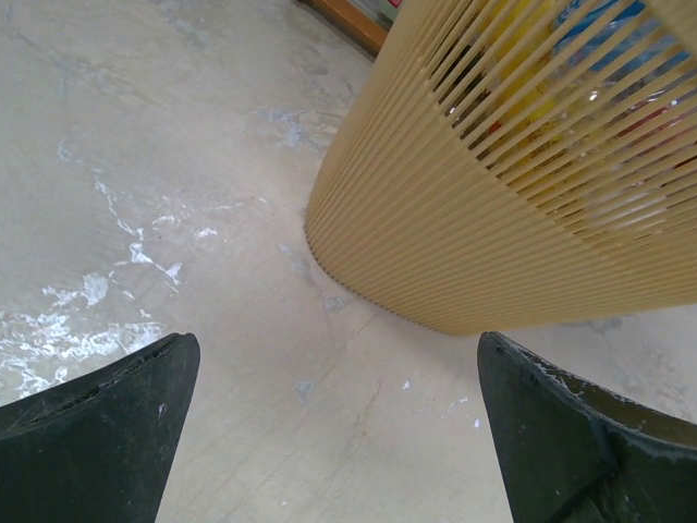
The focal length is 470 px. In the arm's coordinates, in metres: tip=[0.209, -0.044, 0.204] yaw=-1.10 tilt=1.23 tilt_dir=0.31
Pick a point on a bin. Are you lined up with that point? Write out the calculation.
Bin: pixel (545, 163)
Spot straight below the gripper: (229, 392)
Error right in the image: about 0.073 m
Error up in the image: about 0.069 m
Image right, in the arm's axes = (cos(yaw), sin(yaw)) = (cos(-1.10), sin(-1.10)) = (0.454, -0.891)
Image up, in the arm's axes = (-sin(yaw), cos(yaw)) = (0.891, 0.454)
Move = error right * image right + error up * image up = 0.073 * (0.454, -0.891) + 0.069 * (0.891, 0.454) = (0.095, -0.034) m
Goal = tip + move = (0.209, -0.044) + (0.095, -0.034) = (0.304, -0.078) m
Length of the move = sqrt(0.095^2 + (-0.034)^2) = 0.101 m
Lined up (within 0.02 m)? 0.101 >= 0.02, so no
